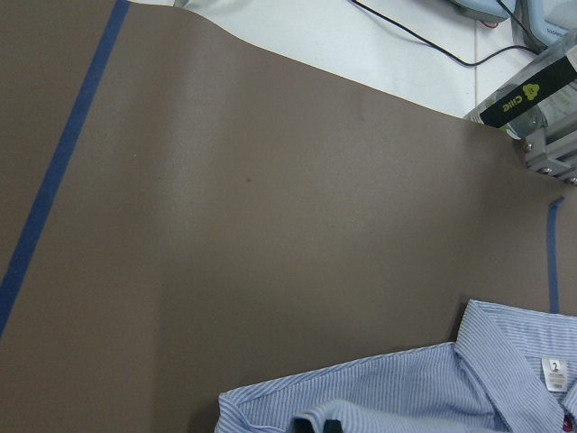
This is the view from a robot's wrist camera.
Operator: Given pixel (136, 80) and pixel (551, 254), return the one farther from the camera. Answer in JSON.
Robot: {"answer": "pixel (551, 254)"}
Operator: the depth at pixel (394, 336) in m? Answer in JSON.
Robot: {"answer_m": 0.300}
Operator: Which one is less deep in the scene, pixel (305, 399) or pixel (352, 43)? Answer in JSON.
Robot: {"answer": "pixel (305, 399)"}
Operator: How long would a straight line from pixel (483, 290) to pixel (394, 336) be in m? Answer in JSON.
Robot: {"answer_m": 0.092}
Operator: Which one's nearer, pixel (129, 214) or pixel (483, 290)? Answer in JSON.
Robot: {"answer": "pixel (129, 214)"}
